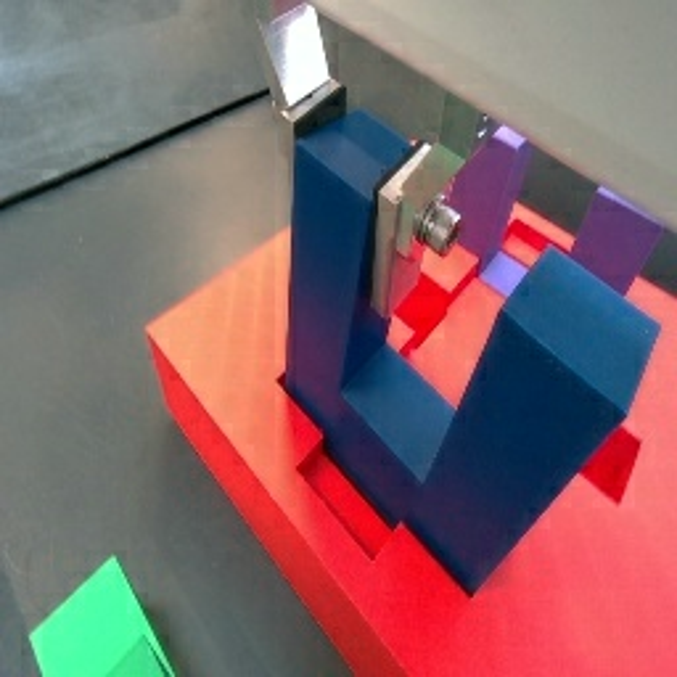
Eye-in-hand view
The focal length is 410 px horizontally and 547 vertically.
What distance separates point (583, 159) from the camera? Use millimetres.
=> 65 millimetres
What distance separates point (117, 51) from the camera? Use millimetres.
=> 386 millimetres
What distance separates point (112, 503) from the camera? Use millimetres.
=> 210 millimetres
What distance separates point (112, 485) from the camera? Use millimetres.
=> 216 millimetres
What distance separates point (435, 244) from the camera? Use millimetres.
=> 113 millimetres
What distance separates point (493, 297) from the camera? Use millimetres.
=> 248 millimetres
